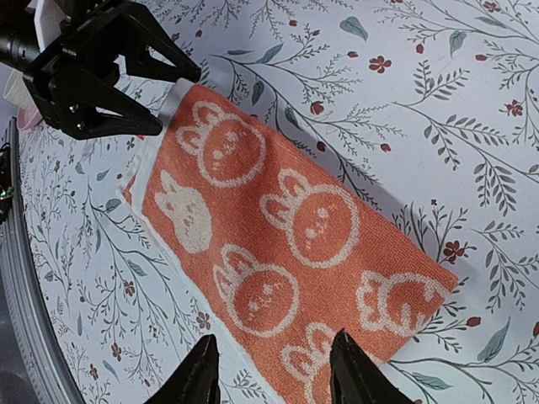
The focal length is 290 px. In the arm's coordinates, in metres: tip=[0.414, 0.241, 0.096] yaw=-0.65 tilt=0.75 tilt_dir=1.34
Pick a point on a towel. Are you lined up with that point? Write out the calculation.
Towel: pixel (290, 260)
Spot straight below the gripper: (317, 314)
Gap right in the picture ≈ -0.016 m
Gap up in the picture ≈ 0.033 m
Picture right, in the arm's axes = (cos(yaw), sin(yaw)) = (cos(-0.65), sin(-0.65)) = (0.796, -0.605)
Picture up, in the arm's axes = (-sin(yaw), cos(yaw)) = (0.605, 0.796)
Move = gap right * picture right + gap up * picture up = -0.016 * (0.796, -0.605) + 0.033 * (0.605, 0.796) = (0.007, 0.036) m
Target = tip + move = (0.414, 0.241) + (0.007, 0.036) = (0.421, 0.277) m
Distance to move = sqrt(0.007^2 + 0.036^2) = 0.037 m
Lined up (within 0.02 m)? 0.037 >= 0.02, so no
